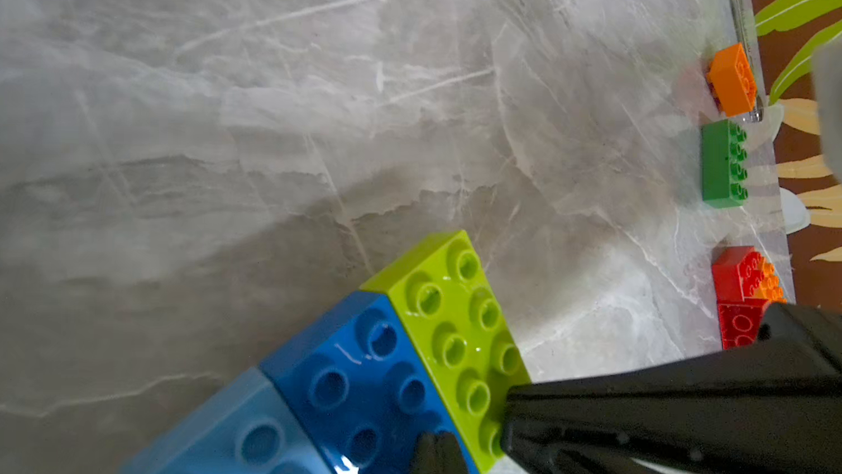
What is the true 3D distance from the green brick near (724, 136) to the blue brick near (348, 374)? Report lengths in millimeters. About 367 mm.
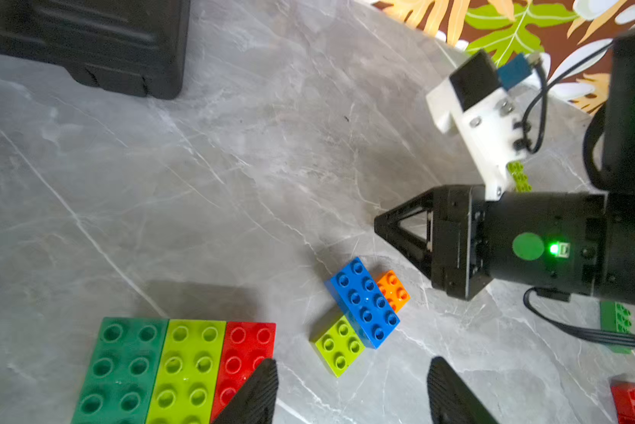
What is the true 3D distance from the red plastic brick near (631, 395) to the blue studded plastic brick near (368, 312)? Report lengths in millimeters. About 413 mm.
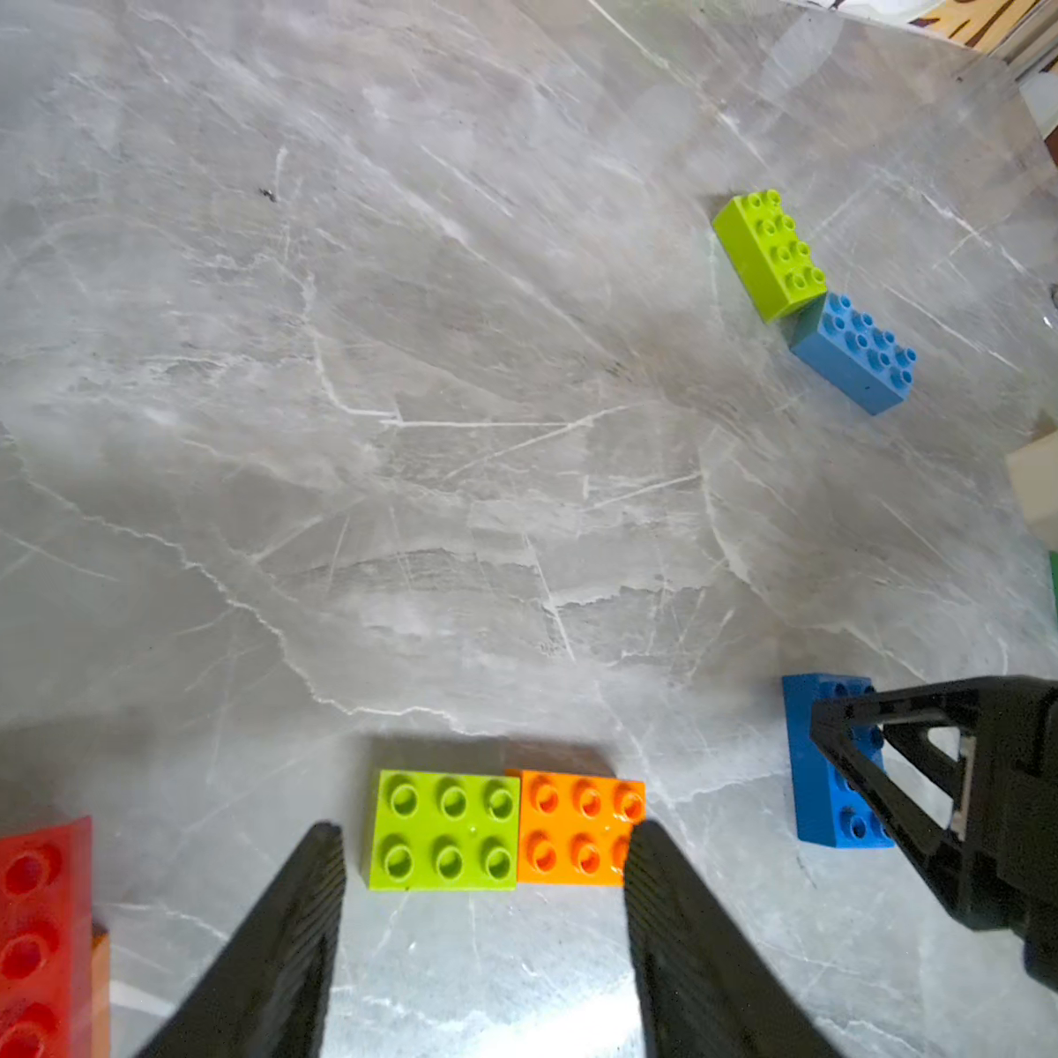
What is the true 3D distance from the blue brick near (854, 354) to the orange brick near (578, 821)? Report lengths in millimeters. About 270 mm.
